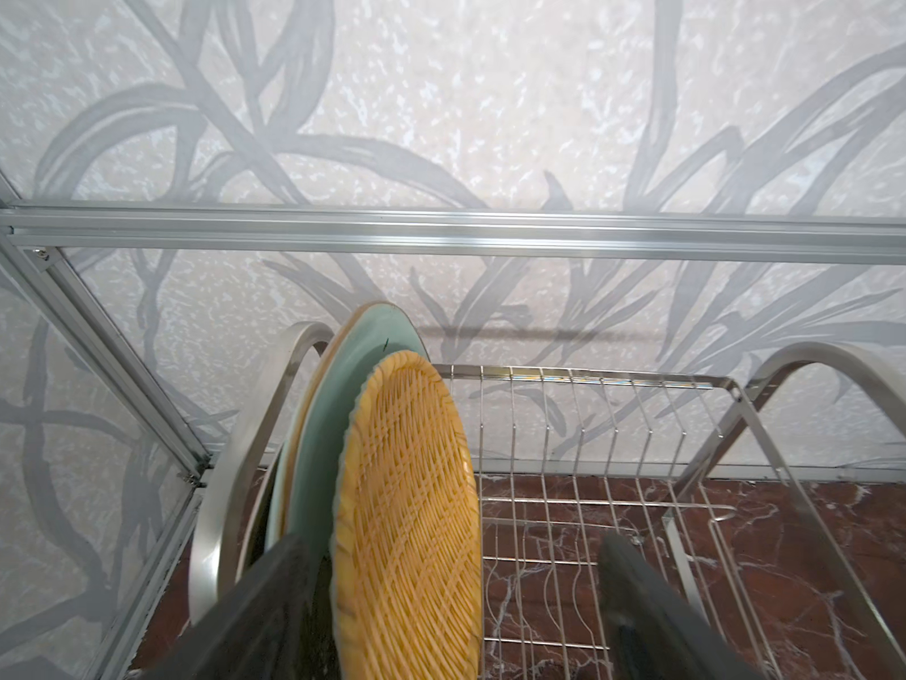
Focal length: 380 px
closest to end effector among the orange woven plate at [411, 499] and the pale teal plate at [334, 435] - The pale teal plate.
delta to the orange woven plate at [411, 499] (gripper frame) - Left 20 mm, down 76 mm and forward 85 mm.
